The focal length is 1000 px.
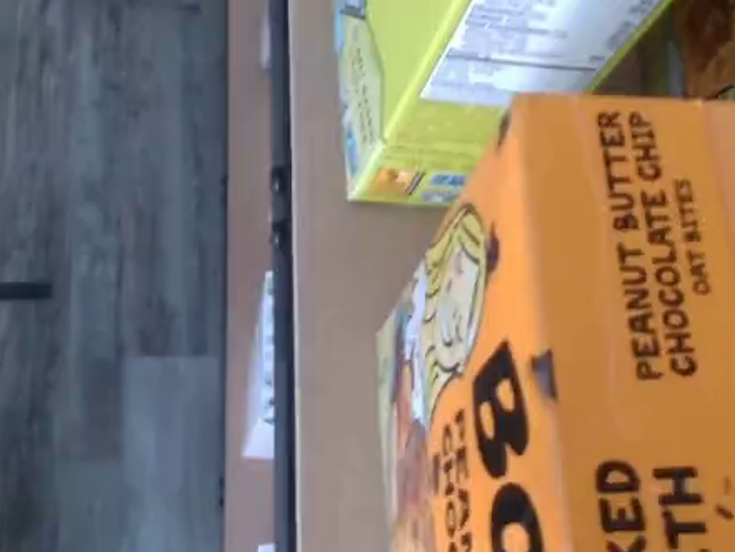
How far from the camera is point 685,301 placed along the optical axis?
157 mm

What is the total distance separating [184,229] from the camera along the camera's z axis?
3.498ft

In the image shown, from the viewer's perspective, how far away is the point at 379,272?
31.0cm

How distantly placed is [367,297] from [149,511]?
72.2 centimetres

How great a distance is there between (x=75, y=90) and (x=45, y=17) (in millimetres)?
100

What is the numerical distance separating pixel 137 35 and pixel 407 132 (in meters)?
0.94

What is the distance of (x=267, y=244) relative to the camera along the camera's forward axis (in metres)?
0.99

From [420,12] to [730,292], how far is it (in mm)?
111

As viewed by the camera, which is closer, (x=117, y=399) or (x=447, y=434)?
(x=447, y=434)

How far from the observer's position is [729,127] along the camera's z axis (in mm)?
169

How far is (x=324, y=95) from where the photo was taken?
0.33 meters

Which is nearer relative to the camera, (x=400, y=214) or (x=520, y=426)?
(x=520, y=426)

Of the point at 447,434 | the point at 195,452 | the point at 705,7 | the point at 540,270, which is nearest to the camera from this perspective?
the point at 540,270

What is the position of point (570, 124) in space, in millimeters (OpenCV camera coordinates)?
(34, -25, 166)

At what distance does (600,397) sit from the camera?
15.1 cm

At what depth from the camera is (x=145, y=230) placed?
106.1cm

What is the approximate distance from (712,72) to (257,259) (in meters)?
0.72

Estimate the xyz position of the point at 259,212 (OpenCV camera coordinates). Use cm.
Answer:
(-10.8, -6.3, 100.3)

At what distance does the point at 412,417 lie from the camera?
23.5 cm

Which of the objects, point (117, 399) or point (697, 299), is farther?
point (117, 399)

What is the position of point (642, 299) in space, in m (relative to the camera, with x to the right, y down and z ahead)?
(0.043, 0.004, 0.156)

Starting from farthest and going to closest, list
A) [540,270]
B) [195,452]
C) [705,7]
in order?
1. [195,452]
2. [705,7]
3. [540,270]

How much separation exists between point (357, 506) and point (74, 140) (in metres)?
0.88
